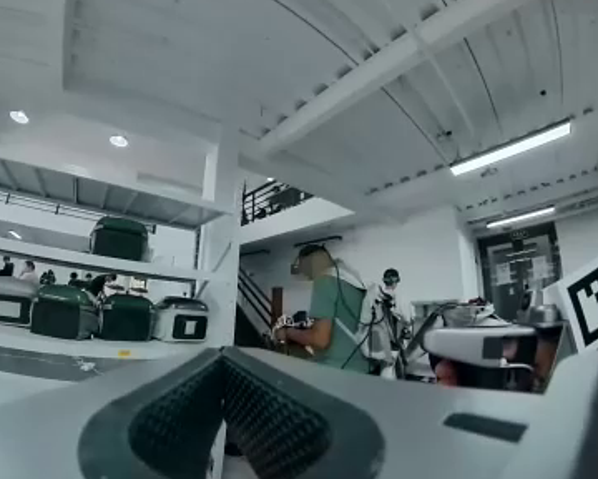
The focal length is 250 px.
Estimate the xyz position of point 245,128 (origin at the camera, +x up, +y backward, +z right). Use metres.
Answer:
(1.057, -2.223, -0.471)

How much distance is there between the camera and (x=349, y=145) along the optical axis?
2608 mm

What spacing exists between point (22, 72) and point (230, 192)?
6.536 ft

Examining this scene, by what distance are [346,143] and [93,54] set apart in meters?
2.416

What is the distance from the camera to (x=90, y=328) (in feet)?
2.959

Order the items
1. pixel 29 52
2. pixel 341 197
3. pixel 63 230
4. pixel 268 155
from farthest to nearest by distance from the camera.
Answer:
pixel 63 230
pixel 341 197
pixel 268 155
pixel 29 52

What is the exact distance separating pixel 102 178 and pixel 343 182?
2.952 metres

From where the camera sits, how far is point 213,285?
5.590 ft

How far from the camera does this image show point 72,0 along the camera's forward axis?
2.087 feet

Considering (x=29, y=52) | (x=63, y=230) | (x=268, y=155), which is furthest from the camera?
(x=63, y=230)

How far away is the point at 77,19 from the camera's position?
2.591 feet

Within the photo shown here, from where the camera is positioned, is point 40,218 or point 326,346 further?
point 40,218

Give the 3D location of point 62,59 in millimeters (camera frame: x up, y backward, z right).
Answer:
(1174, -870, -1404)

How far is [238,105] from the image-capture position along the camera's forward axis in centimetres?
191.1

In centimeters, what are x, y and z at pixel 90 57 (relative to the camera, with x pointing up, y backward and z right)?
(132.2, -108.5, -137.5)

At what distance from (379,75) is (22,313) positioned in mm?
2494

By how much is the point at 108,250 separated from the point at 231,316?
0.766m

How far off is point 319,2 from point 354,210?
282.7 cm

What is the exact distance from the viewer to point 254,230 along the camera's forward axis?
523.1 centimetres

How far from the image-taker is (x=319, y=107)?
1845 mm

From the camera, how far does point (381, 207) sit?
386.5 centimetres

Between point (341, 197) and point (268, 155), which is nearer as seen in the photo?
point (268, 155)

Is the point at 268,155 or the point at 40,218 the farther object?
the point at 40,218
